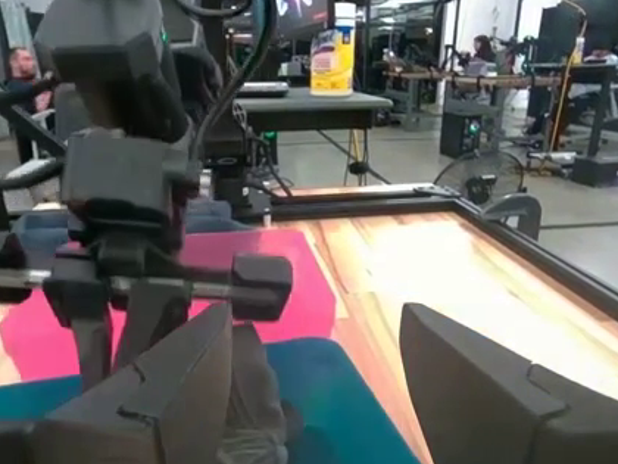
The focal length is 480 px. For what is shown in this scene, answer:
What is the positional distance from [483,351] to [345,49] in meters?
1.163

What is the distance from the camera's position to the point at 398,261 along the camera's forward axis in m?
0.610

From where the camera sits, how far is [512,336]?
453 millimetres

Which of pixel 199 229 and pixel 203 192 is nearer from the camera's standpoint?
pixel 199 229

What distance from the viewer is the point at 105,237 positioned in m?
0.229

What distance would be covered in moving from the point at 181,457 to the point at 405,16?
5587mm

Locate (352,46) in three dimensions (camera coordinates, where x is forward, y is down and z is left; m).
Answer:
(1.160, -0.443, -0.102)

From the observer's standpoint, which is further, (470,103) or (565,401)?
(470,103)

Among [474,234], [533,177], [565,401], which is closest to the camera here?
[565,401]

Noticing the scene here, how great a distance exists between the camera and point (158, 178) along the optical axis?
0.218 metres

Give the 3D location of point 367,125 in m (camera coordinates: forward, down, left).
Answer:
(1.165, -0.254, -0.137)

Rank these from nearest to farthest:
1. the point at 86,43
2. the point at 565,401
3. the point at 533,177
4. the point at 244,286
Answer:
the point at 565,401 < the point at 86,43 < the point at 244,286 < the point at 533,177

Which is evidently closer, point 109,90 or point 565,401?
point 565,401

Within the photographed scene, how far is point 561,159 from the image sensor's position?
4200 millimetres

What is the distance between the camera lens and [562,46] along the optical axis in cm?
395.2

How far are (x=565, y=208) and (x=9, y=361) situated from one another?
375.0 cm

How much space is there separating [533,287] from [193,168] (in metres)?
0.447

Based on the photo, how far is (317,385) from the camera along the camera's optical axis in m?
0.302

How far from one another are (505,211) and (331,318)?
45.3cm

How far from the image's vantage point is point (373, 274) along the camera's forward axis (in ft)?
1.879

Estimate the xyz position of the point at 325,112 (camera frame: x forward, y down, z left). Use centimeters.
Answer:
(113.3, -27.9, -3.7)

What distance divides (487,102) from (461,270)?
14.851 feet

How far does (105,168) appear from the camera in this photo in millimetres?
214
